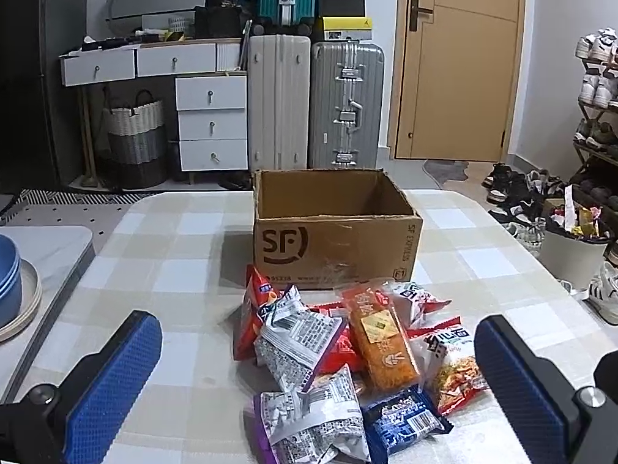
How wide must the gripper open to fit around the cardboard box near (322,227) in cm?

About 22.9 cm

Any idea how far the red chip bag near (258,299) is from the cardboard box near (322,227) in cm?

About 12.8 cm

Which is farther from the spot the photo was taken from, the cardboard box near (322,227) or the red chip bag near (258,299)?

The cardboard box

